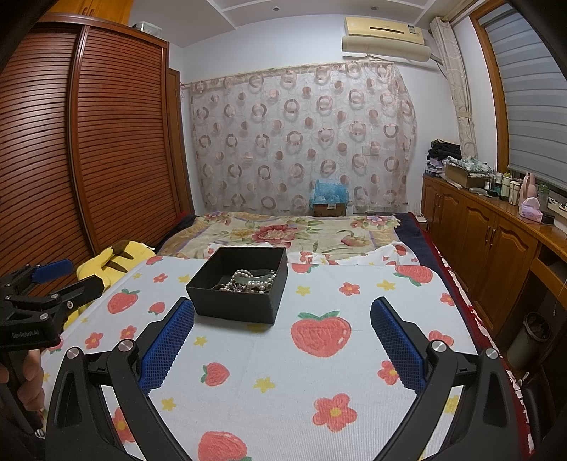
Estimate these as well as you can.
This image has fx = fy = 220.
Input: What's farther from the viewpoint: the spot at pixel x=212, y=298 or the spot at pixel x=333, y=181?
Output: the spot at pixel x=333, y=181
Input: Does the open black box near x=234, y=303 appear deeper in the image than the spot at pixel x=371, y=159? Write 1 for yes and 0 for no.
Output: 0
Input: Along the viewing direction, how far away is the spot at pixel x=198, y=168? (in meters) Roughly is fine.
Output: 2.2 m
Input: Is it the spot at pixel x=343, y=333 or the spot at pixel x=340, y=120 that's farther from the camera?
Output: the spot at pixel x=340, y=120
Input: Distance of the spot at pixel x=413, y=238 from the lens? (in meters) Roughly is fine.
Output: 1.0 m
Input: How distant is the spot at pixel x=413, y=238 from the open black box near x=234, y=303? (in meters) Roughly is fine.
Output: 1.1 m
